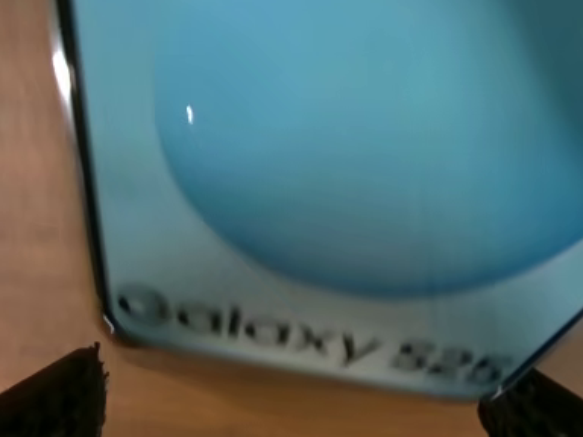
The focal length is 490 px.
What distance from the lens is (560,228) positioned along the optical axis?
0.07 m

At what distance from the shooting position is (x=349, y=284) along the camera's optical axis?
76mm

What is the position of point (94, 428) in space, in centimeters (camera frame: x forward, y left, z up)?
(9.5, 3.7, -4.0)

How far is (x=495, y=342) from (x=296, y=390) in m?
0.05

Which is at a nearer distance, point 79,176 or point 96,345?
point 79,176

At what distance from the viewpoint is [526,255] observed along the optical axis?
6.9 centimetres

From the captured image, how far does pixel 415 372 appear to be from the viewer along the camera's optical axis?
3.57 inches

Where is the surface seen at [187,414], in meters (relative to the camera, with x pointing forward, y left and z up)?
(0.125, 0.026, -0.049)

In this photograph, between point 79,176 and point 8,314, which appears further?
point 8,314

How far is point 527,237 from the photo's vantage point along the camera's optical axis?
6.7 cm

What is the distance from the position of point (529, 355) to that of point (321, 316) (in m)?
0.04

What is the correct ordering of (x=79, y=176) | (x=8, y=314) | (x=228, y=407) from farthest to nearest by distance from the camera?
(x=228, y=407) → (x=8, y=314) → (x=79, y=176)

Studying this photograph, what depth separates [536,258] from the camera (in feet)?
0.23

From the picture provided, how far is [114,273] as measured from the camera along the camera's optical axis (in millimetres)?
82

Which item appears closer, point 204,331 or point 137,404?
point 204,331

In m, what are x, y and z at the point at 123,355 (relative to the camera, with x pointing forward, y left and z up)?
(0.106, 0.036, -0.029)

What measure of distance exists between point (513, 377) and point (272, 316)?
0.05 m

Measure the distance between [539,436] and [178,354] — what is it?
68 millimetres

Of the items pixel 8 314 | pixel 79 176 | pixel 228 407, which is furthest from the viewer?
pixel 228 407

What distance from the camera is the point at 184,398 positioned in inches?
4.66

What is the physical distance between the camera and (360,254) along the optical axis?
0.234 ft

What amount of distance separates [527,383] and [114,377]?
0.09m

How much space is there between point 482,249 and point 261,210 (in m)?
0.03
